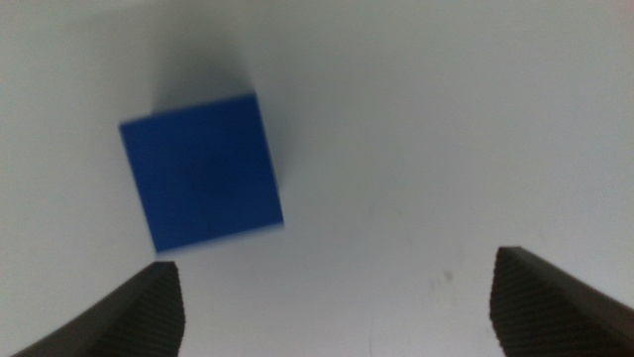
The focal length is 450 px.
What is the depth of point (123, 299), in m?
0.09
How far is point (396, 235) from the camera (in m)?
0.24
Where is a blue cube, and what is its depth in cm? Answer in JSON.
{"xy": [196, 149], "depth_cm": 15.9}
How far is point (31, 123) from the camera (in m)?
0.21
